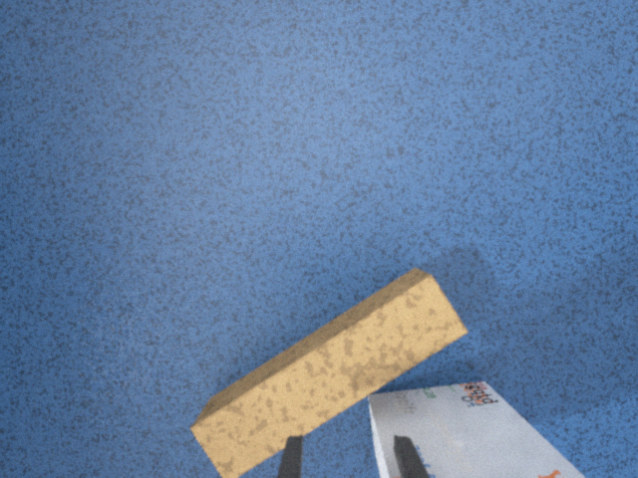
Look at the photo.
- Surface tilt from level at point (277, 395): 0 degrees
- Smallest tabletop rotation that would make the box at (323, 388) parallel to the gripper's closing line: 33 degrees
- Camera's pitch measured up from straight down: 2 degrees
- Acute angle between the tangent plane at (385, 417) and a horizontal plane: 90 degrees
